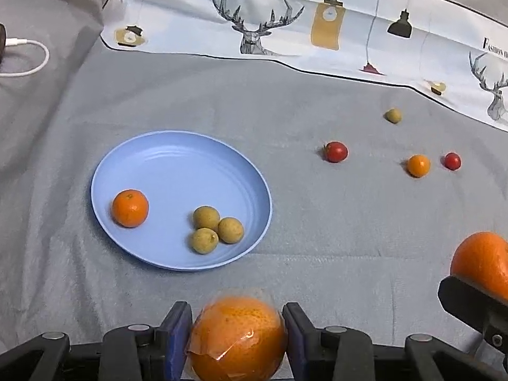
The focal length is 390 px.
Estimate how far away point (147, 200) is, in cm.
42.1
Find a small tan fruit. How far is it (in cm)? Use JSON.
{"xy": [231, 231], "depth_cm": 40.2}
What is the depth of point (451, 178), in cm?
59.0
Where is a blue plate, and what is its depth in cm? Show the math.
Pixel: (184, 172)
Edge pixels: (91, 200), (271, 200)
Size in the image = 271 - 91 = 180 px
Actual size ≈ 19.6 cm
Depth = focal length × actual size / size in the image = 390 × 19.6 / 180 = 42.5 cm
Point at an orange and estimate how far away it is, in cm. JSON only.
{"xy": [488, 260], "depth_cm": 14.2}
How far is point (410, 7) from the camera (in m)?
0.70
